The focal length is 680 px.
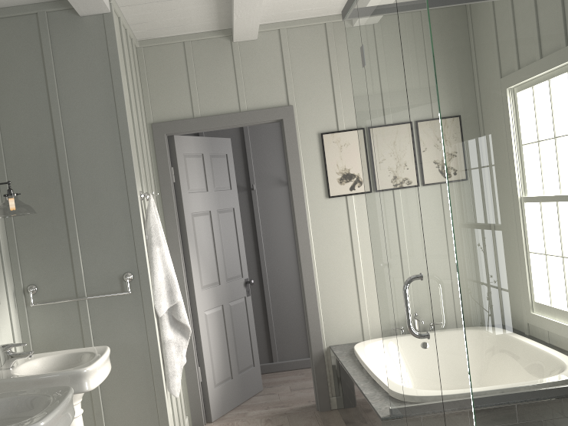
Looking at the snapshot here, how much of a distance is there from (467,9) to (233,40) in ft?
9.73

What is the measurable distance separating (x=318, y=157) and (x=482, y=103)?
288 cm

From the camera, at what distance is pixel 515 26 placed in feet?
6.55

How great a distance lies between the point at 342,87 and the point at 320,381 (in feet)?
6.88

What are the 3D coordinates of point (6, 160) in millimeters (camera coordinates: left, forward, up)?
(1546, 3691, 294)

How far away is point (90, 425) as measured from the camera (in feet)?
12.2

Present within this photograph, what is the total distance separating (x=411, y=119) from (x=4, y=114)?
7.98ft

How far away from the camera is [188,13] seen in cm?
430

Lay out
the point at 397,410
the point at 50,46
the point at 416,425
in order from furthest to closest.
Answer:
the point at 50,46
the point at 397,410
the point at 416,425

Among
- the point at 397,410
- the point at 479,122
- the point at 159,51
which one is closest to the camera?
the point at 479,122

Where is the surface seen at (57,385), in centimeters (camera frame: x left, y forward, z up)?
(101, 294, -77)

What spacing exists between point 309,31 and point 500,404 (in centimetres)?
342

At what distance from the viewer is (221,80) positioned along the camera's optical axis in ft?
15.8

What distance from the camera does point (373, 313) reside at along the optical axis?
4890 mm

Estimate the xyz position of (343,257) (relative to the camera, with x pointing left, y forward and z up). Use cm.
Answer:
(-42, 487, -32)

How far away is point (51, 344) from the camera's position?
3714mm

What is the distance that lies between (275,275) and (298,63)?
2086 mm

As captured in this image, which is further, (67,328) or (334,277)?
(334,277)

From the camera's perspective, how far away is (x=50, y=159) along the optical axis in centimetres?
371

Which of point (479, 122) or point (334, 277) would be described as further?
point (334, 277)

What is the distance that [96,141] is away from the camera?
3.73 m

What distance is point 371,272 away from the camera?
489cm

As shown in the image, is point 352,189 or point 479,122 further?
point 352,189
